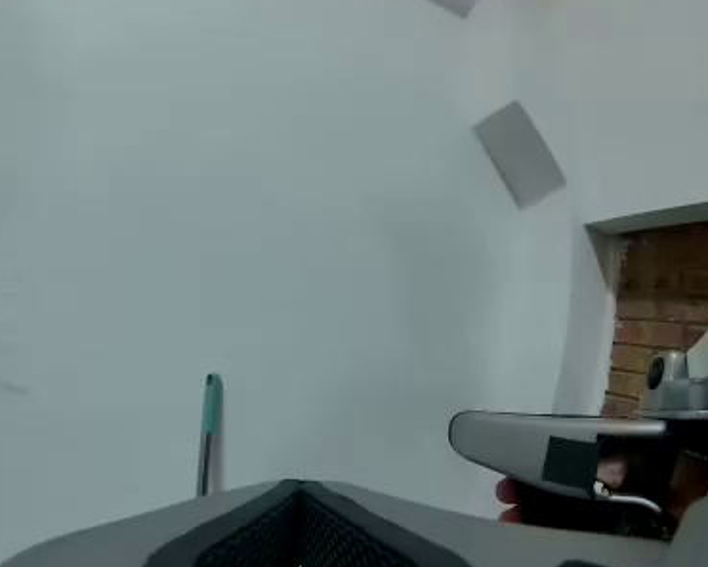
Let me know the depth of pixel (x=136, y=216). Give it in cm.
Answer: 39.8 cm.
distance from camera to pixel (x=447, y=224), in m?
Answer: 0.619 m.
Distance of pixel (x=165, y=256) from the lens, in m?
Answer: 0.411 m.
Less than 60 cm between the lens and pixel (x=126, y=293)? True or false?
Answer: True.
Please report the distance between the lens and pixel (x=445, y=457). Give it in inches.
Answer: 22.7 in.
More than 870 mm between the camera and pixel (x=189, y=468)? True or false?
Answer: False.
